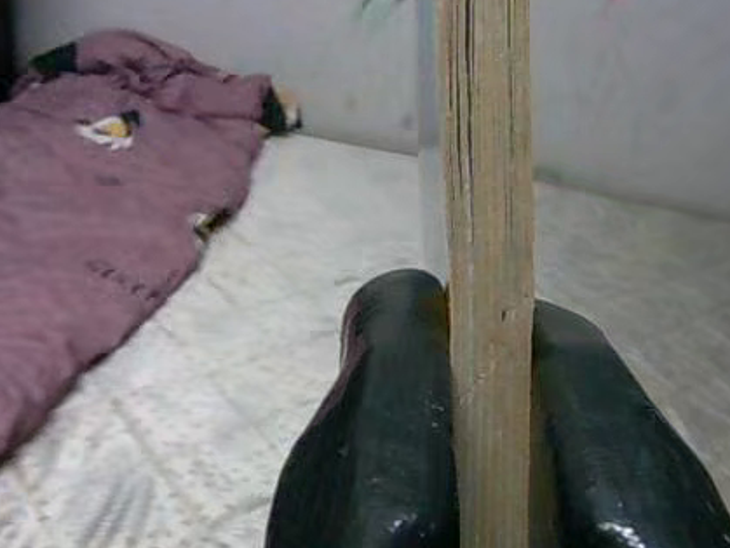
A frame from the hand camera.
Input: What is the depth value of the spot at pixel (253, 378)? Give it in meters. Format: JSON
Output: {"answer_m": 0.751}
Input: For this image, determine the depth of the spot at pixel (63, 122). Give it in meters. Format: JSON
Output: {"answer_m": 1.169}
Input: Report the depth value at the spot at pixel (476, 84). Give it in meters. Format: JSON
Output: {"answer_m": 0.073}
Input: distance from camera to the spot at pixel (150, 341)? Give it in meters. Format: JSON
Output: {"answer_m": 0.787}
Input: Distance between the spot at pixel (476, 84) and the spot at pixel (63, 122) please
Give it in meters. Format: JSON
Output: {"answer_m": 1.222}
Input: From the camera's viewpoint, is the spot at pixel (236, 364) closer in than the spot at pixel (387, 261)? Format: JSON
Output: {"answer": true}
